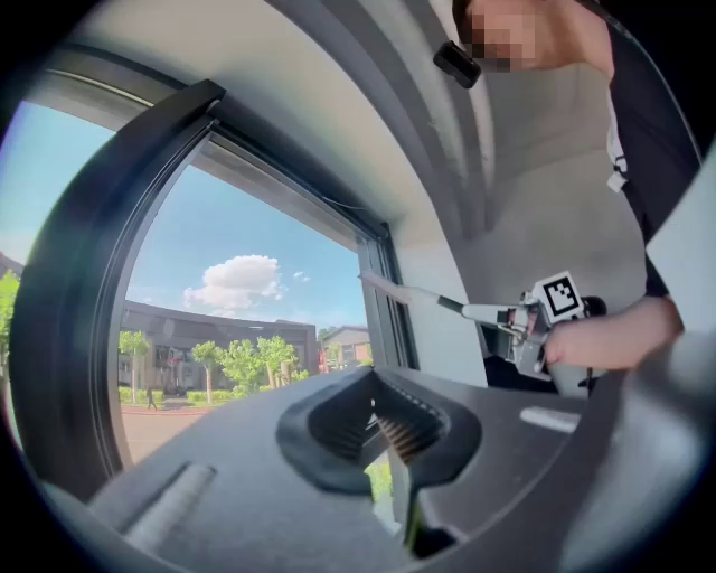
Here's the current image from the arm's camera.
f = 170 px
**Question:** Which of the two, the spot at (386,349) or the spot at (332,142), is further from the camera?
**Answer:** The spot at (386,349) lies farther out.

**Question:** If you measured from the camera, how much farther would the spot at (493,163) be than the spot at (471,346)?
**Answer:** That's about 20.2cm.

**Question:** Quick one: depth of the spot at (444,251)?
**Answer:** It's roughly 66.8cm from the lens.

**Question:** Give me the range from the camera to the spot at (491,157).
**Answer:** The depth is 69.8cm.

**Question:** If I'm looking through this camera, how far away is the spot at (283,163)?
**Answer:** Looks like 38.4cm.

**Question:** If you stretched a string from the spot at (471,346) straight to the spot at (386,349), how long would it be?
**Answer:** It's about 33.1cm.

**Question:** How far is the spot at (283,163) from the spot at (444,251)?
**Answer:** I get 65.8cm.

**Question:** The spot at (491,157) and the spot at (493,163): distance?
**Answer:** 6.4cm or so.

